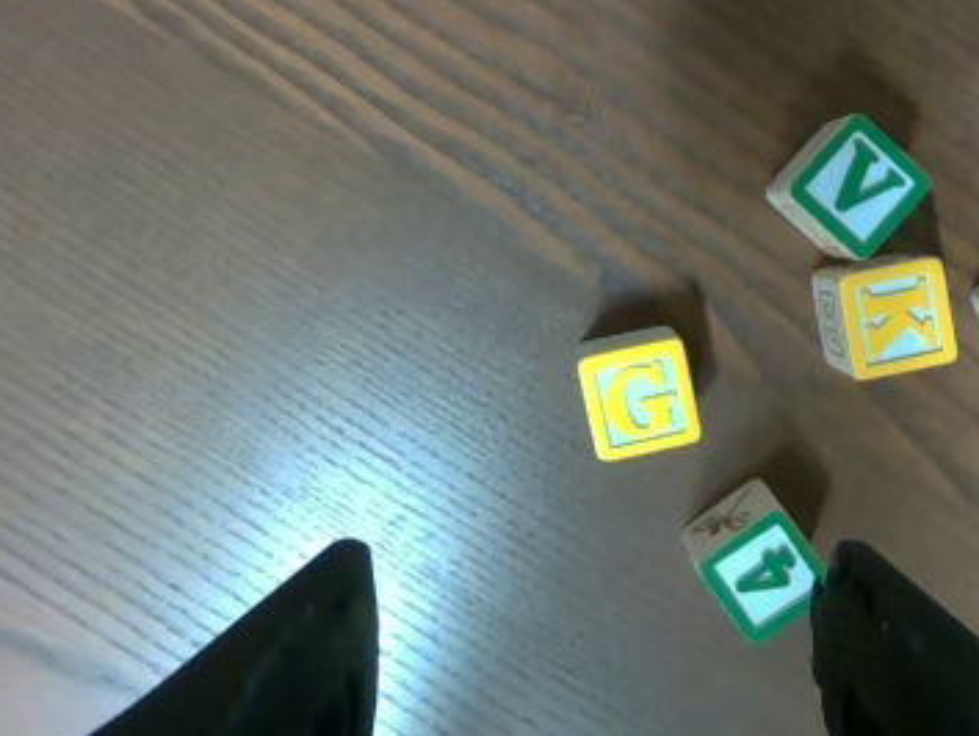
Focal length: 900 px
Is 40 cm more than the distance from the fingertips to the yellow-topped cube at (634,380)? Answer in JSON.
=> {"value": true}
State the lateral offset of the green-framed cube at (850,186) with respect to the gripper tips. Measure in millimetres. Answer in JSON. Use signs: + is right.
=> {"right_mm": 73}
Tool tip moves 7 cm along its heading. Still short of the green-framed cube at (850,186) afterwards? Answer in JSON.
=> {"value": true}
